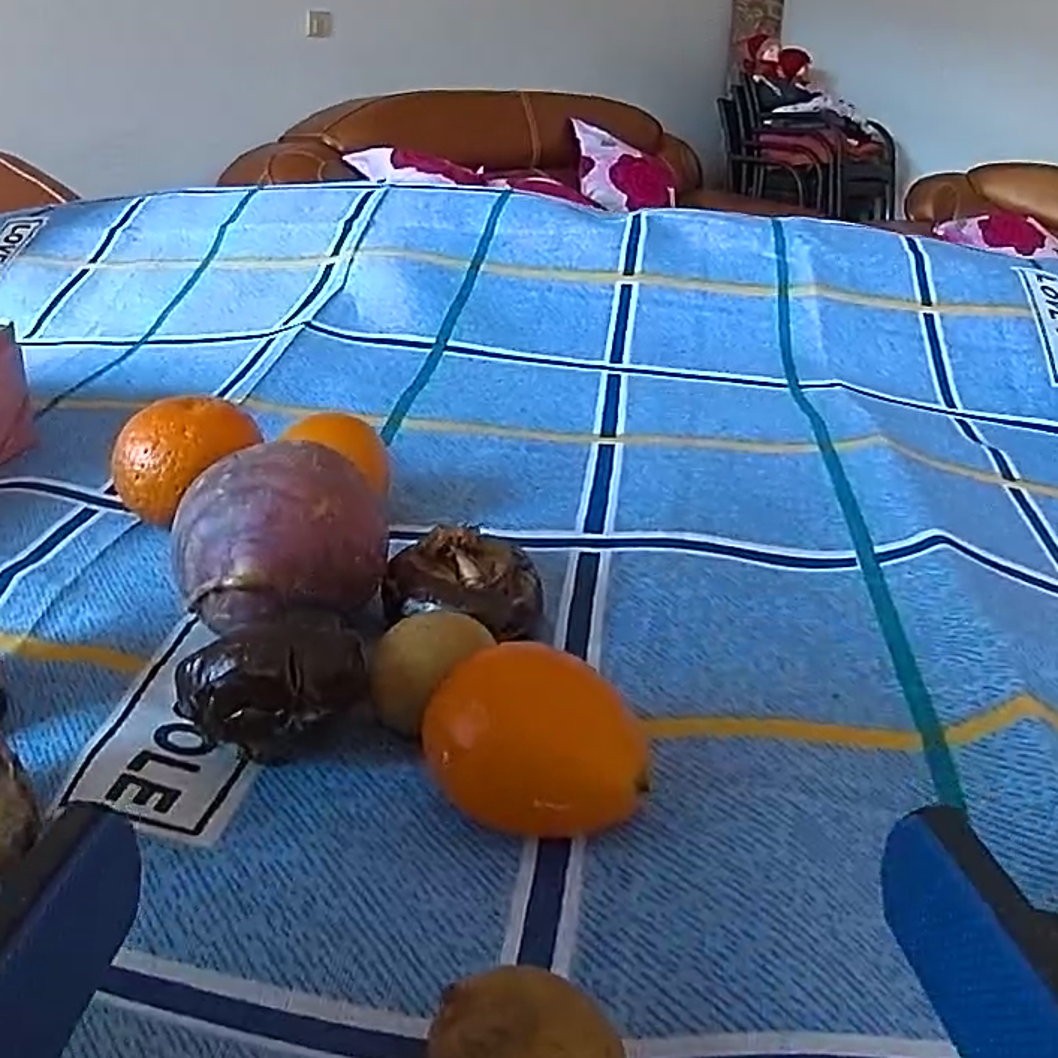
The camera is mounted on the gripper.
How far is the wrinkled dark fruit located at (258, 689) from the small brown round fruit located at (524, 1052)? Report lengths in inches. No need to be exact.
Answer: 3in
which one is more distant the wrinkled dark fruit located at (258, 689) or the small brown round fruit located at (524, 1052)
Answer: the wrinkled dark fruit
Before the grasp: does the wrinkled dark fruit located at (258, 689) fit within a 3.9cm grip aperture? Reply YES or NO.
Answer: YES
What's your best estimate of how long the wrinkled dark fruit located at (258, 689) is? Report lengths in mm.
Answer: 36mm
